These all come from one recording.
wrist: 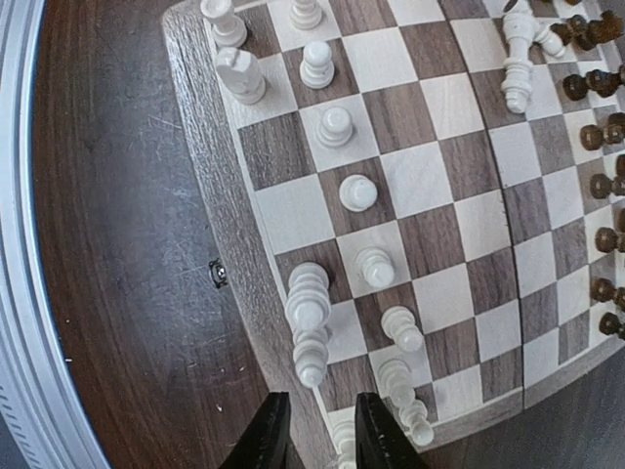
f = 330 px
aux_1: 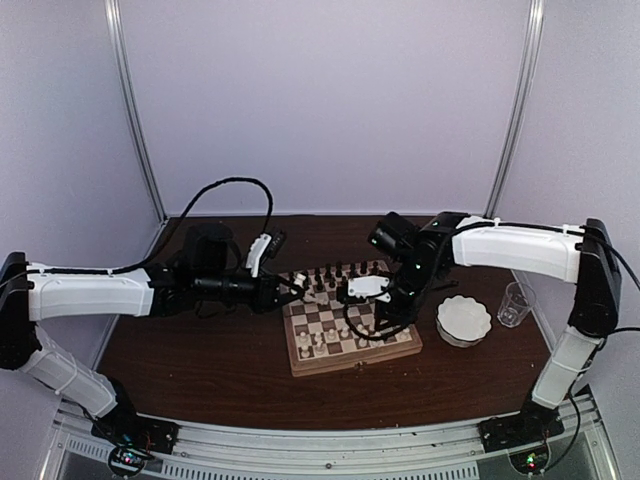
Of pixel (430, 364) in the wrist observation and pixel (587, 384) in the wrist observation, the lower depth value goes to pixel (430, 364) in the wrist observation.
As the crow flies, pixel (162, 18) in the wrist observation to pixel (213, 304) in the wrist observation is 0.161m.
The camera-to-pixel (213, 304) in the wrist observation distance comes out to 0.179m.
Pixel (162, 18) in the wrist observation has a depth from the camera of 0.137m.
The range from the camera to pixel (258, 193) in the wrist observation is 0.149m.
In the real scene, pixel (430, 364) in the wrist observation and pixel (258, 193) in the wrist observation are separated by 0.124m, point to point.
